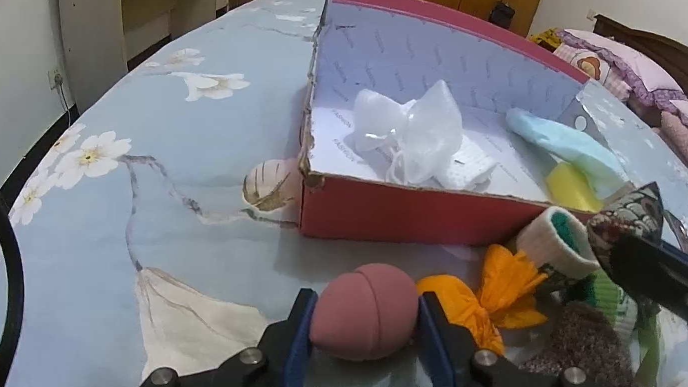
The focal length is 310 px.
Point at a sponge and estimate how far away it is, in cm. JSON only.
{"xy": [365, 314], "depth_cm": 10.1}
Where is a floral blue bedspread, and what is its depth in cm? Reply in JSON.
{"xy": [162, 244], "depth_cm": 12.5}
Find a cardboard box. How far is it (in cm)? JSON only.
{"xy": [390, 43], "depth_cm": 22.6}
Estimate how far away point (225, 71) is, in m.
0.24
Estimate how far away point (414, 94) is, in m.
0.27
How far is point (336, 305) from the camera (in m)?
0.10
